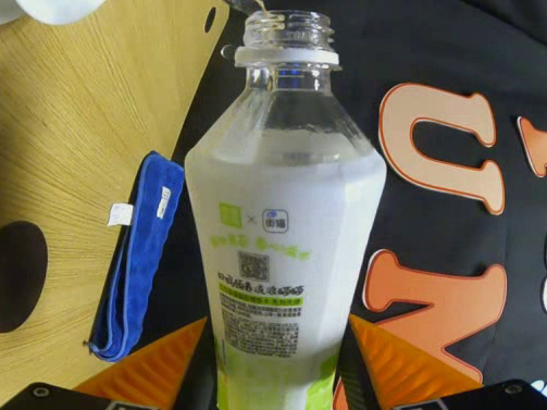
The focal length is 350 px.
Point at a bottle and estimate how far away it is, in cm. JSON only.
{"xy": [283, 165], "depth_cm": 7.8}
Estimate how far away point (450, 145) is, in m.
0.617
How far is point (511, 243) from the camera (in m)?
0.561
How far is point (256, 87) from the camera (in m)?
0.096
